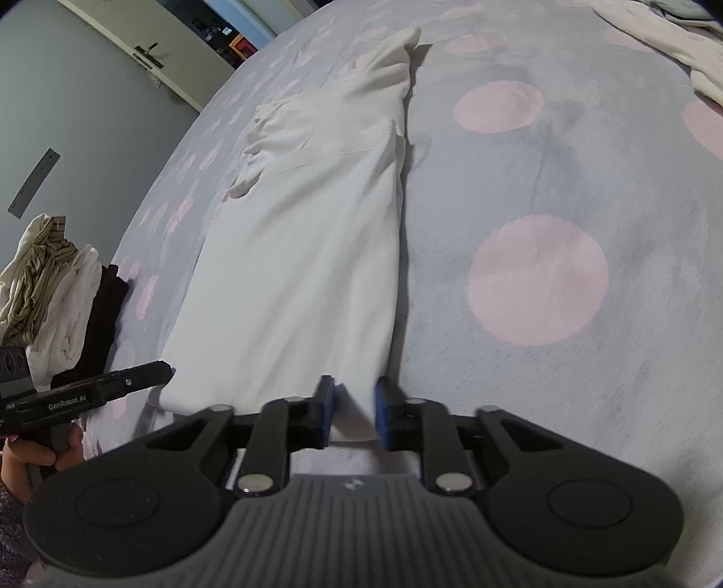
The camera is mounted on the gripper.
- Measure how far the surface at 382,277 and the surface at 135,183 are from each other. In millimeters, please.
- I'd say 2049 millimeters.
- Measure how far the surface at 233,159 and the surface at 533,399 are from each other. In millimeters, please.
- I'd say 507 millimeters.
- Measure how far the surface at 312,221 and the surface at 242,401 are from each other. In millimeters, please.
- I'd say 130 millimeters.
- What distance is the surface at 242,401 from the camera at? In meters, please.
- Somewhere near 0.175 meters.
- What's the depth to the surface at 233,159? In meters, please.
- The camera is 0.468 meters from the surface at 233,159.
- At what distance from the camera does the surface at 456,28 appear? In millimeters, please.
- I'd estimate 309 millimeters.
